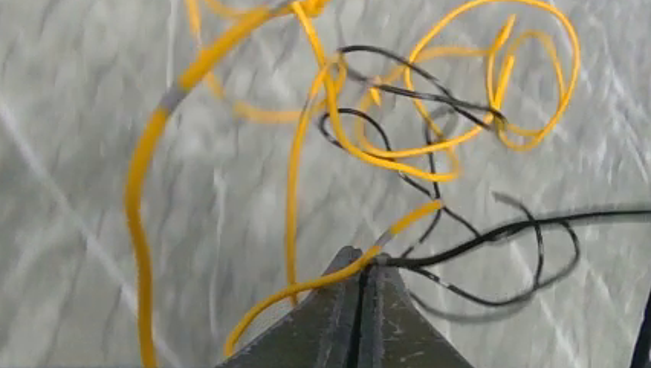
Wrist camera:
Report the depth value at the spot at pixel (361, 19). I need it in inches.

Around 9.1 inches

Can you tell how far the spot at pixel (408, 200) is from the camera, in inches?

Around 9.0 inches

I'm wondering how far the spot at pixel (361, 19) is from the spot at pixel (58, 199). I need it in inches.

Around 4.6 inches

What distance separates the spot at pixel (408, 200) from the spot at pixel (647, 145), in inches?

Around 6.1 inches

